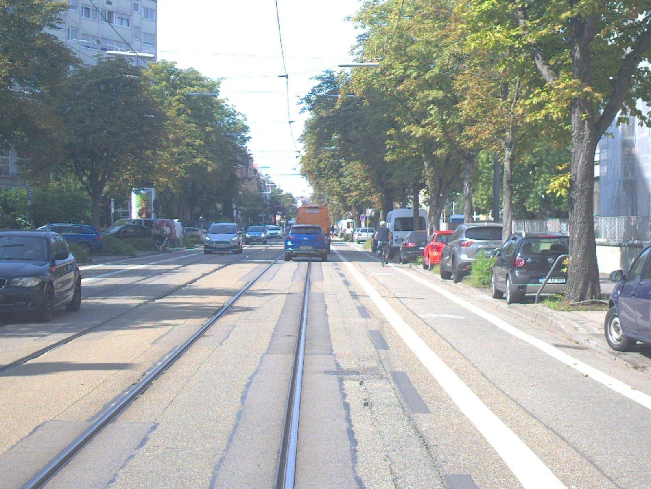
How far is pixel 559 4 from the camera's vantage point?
25997mm

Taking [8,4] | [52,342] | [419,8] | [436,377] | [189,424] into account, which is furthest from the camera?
[419,8]

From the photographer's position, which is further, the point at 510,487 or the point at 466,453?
the point at 466,453

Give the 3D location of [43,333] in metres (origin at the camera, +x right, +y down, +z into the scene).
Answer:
(-4.01, 1.25, 19.81)

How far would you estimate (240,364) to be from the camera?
15762 mm

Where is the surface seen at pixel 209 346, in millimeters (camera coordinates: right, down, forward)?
(-1512, 1314, 18205)

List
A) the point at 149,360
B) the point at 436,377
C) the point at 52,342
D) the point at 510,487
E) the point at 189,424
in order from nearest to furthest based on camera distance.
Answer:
the point at 510,487 < the point at 189,424 < the point at 436,377 < the point at 149,360 < the point at 52,342

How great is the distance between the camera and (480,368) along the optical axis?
1591cm

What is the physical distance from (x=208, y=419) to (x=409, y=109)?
1732 inches

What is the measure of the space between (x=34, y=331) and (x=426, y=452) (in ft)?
38.2

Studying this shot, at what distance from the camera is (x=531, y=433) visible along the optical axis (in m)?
10.7

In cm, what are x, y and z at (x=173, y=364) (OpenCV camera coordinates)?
(-170, 134, 1566)

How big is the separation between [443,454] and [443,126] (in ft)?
125

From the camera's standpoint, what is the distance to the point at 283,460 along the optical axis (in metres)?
9.32

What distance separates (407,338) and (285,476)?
36.5 feet

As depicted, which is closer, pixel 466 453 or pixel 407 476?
pixel 407 476

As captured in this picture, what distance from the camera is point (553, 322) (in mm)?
23463

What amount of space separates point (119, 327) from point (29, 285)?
5.42 feet

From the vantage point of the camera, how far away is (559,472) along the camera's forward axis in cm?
906

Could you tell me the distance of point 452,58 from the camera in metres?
43.6

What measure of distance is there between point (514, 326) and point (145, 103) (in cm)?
5570

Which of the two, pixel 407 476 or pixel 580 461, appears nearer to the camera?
pixel 407 476

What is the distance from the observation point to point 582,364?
17.1 meters
